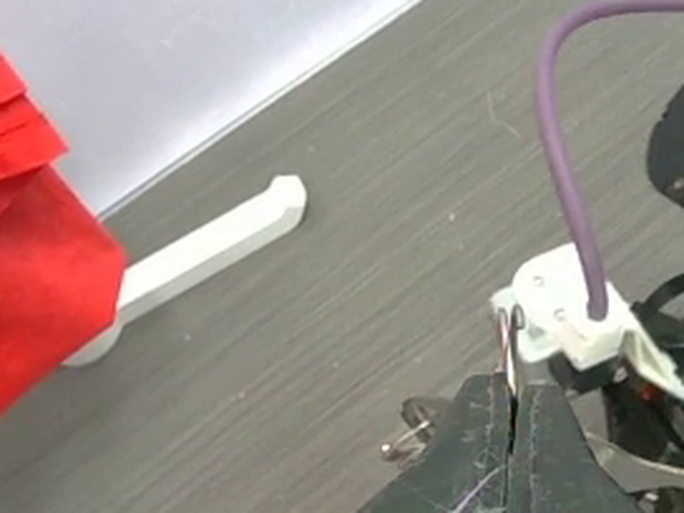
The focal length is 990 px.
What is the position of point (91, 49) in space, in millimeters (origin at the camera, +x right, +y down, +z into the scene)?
(-178, -150, 761)

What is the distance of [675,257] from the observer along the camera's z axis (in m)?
0.595

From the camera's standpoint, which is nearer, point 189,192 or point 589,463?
point 589,463

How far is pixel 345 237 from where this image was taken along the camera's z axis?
2.331ft

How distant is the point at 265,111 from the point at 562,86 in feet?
0.804

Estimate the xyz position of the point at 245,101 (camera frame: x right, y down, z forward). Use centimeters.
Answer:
(-7.5, -12.5, 83.0)

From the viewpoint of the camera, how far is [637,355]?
1.158ft

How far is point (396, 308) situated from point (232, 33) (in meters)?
0.281

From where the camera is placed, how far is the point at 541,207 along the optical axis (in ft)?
2.157

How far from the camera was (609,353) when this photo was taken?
340mm

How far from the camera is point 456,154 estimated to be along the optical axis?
0.717 metres

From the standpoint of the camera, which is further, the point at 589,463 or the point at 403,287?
the point at 403,287

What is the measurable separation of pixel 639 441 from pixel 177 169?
0.526 metres

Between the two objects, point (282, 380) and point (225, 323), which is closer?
point (282, 380)

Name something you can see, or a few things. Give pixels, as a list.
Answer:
- purple cable (551, 132)

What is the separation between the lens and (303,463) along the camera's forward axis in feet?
2.021

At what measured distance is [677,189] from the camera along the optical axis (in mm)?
337

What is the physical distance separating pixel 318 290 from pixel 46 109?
0.820 feet
